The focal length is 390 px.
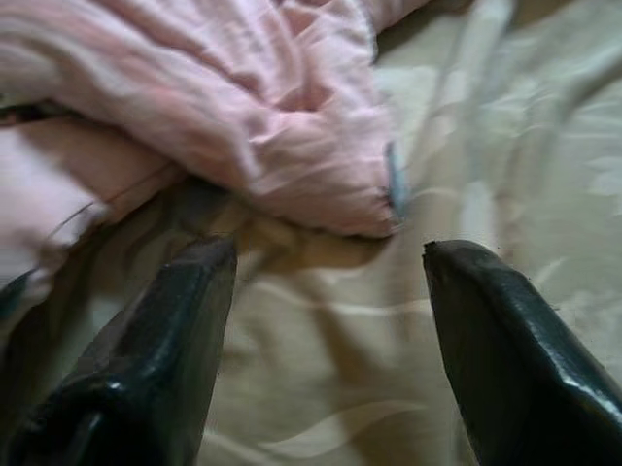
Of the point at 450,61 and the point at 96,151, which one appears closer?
the point at 96,151

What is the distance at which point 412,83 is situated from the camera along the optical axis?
7.55 inches

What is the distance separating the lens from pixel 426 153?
0.177 metres

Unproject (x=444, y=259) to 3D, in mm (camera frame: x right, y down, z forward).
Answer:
(32, 7, 88)

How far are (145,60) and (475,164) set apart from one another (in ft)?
0.489

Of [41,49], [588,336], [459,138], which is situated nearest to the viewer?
[41,49]

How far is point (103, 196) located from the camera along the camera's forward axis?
0.148 meters

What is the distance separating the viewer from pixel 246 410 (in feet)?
0.465

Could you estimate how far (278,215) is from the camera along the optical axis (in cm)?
15.4

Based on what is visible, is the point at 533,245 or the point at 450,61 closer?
the point at 533,245

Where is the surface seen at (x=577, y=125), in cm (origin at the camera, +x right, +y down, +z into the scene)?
(14.0, -5.4, 19.6)

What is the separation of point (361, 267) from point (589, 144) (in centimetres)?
14.0

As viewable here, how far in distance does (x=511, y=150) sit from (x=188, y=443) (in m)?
0.189

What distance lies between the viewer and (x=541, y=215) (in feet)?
0.573

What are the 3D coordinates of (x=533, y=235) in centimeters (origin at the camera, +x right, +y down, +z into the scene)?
(10.2, 0.2, 17.1)

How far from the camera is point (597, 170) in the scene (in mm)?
184

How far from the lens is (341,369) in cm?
13.9

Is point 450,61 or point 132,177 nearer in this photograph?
point 132,177

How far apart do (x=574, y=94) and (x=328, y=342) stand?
0.187 meters

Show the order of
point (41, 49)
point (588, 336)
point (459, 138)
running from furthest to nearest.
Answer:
1. point (459, 138)
2. point (588, 336)
3. point (41, 49)

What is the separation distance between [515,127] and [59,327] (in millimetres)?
230

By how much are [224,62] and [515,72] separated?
0.160 m

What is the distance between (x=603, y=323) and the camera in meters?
0.153
